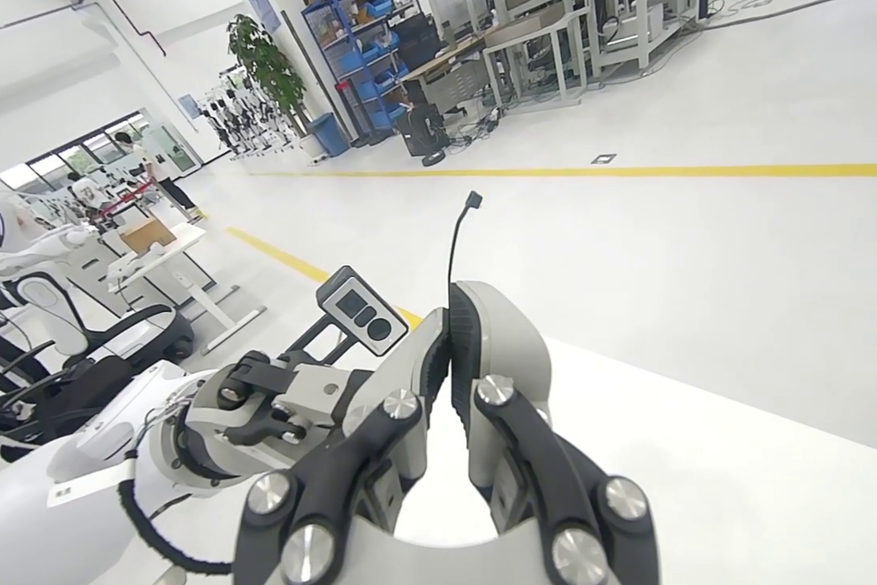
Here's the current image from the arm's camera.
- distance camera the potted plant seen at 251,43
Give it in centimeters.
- It's about 451 centimeters away.
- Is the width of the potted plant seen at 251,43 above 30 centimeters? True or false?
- True
